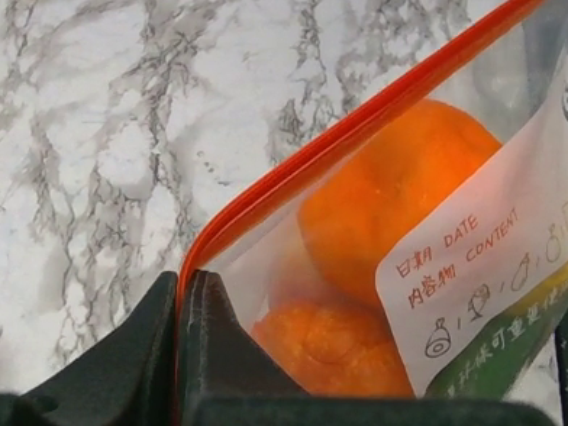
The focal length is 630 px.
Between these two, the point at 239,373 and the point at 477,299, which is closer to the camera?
the point at 239,373

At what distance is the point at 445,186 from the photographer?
0.184 metres

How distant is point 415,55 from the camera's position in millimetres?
603

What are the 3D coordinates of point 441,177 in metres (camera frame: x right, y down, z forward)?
(0.044, -0.010, 0.183)

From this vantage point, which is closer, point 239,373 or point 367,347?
point 239,373

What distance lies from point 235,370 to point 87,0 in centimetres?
61.3

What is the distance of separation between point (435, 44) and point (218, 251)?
0.528 m

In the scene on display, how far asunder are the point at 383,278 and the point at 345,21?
1.626 ft

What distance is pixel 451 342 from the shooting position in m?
0.199

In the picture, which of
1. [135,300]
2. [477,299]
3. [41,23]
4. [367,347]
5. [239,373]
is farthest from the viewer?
[41,23]

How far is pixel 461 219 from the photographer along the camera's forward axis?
18.8 cm

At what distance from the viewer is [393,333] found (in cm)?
18.2

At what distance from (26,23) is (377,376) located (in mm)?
551

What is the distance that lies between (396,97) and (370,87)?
408mm

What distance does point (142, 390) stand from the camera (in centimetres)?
8.0

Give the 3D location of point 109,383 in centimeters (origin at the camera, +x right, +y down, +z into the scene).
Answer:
(-2.3, 2.2, 8.0)

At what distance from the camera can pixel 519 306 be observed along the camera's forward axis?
219mm

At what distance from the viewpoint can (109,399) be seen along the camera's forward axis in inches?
2.92

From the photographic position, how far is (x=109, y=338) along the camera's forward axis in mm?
98

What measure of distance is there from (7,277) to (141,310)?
37.1 cm

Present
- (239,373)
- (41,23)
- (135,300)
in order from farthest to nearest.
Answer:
(41,23) > (135,300) > (239,373)

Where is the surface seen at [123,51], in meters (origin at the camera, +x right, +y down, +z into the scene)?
(-0.152, -0.153, 0.580)

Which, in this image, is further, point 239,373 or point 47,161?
point 47,161
